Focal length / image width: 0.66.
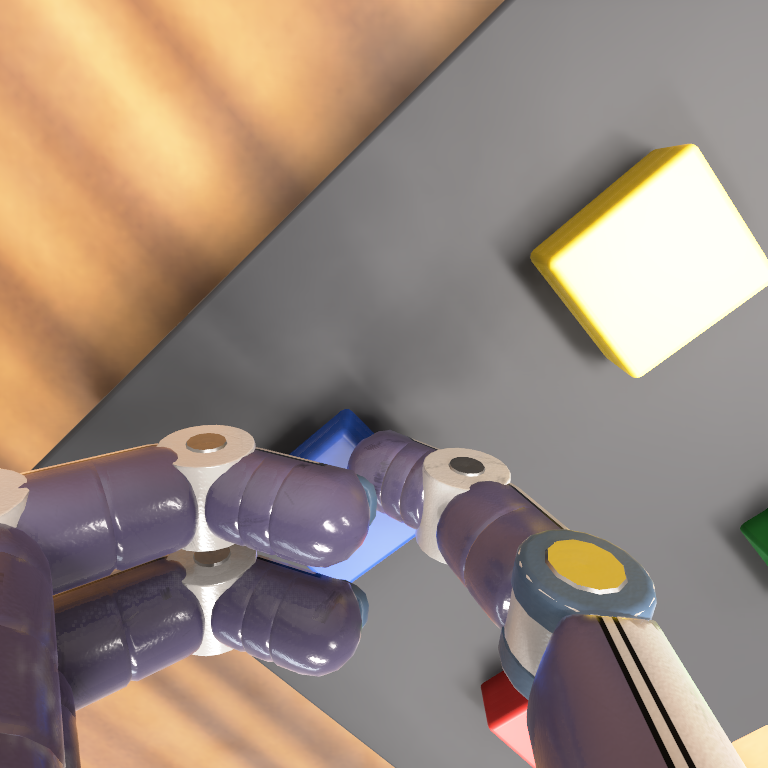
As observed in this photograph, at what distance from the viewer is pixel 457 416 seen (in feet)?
0.477

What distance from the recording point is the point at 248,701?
24.2cm

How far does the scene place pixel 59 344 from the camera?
18.3 cm

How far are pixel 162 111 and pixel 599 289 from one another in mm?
137

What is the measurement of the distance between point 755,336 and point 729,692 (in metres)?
0.131

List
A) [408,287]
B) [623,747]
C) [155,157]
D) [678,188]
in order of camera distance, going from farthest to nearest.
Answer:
[155,157] → [408,287] → [678,188] → [623,747]

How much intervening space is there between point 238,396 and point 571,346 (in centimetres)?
9.2

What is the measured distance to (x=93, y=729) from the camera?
0.819ft

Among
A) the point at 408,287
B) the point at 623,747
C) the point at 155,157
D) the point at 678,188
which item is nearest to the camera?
the point at 623,747

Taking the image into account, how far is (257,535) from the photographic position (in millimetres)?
80

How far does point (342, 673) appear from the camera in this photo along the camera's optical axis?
179mm

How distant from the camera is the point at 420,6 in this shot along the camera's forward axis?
14.7cm

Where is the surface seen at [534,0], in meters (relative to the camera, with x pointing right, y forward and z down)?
(0.032, 0.112, -0.083)

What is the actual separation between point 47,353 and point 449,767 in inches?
8.38

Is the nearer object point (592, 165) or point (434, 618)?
point (592, 165)

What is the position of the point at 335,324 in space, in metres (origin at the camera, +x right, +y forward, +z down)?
(-0.013, 0.137, -0.016)

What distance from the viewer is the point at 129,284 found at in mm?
175

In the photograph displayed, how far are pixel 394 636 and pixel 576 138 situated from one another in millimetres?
157

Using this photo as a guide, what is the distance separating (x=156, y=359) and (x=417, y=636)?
12.2 centimetres

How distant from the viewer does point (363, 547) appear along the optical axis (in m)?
0.144

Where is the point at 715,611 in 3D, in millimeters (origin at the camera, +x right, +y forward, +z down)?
(108, 169, 74)

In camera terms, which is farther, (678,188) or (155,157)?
(155,157)
